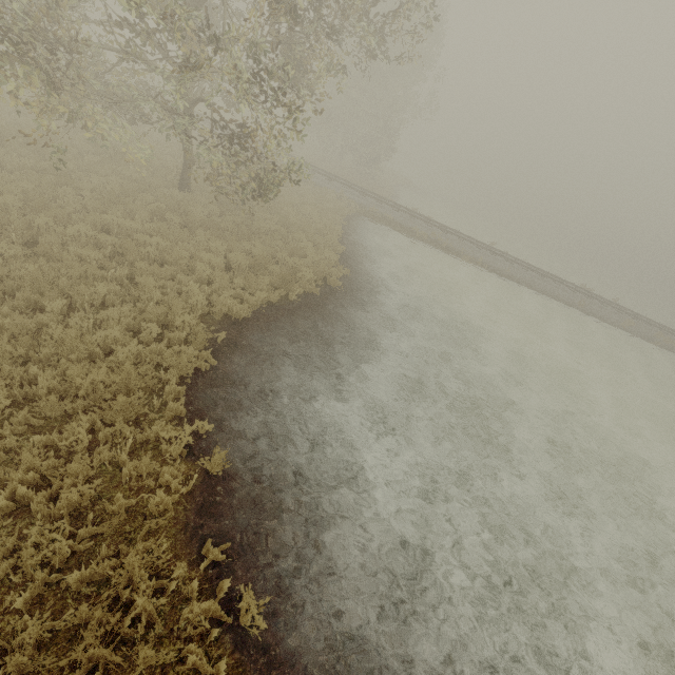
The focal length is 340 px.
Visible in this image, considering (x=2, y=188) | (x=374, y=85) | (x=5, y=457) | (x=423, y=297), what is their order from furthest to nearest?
1. (x=374, y=85)
2. (x=423, y=297)
3. (x=2, y=188)
4. (x=5, y=457)

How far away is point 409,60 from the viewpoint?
508 inches

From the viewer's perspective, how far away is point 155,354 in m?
6.98

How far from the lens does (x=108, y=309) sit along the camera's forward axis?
783 centimetres

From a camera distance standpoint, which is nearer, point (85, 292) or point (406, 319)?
point (85, 292)

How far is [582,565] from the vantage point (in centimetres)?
755

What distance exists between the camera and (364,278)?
15.1 metres

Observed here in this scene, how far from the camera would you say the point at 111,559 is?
444 centimetres

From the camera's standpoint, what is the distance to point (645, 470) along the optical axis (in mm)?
11805

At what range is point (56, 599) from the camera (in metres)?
3.98

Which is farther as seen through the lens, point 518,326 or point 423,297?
point 518,326

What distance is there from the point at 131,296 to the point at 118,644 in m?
6.89

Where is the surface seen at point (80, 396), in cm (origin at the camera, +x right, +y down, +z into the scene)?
(-441, 100, 579)

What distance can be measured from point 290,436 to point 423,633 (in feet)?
12.9

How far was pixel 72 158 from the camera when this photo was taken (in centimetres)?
1284

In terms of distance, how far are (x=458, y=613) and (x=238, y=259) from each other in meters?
10.3

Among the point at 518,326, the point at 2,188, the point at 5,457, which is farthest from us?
the point at 518,326

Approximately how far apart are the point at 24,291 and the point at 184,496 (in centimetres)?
546

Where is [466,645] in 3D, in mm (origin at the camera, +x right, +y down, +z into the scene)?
(2049, 4892, 5352)

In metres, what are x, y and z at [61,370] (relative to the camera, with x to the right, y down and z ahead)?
(-4.84, 0.58, 5.92)

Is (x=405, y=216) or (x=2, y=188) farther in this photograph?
(x=405, y=216)

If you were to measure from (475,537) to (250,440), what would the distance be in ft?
16.6
